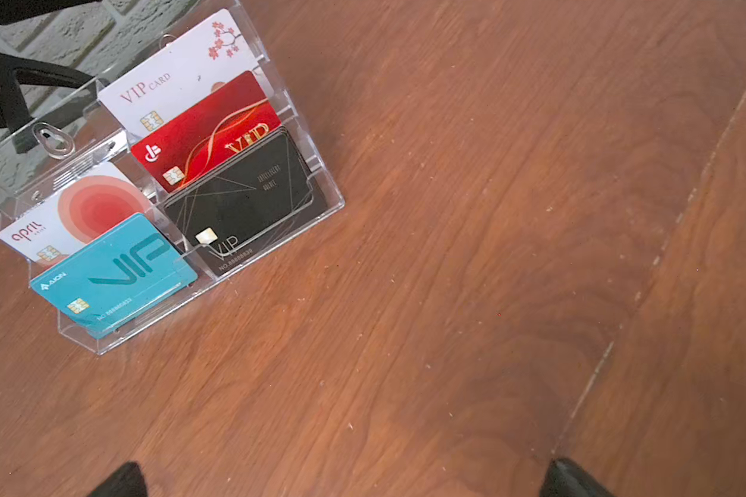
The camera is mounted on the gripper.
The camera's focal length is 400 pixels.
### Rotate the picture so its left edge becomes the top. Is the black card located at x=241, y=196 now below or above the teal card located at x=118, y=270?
below

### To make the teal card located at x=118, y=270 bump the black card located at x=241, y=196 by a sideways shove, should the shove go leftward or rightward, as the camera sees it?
rightward

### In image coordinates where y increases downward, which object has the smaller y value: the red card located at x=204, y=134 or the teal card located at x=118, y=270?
the red card

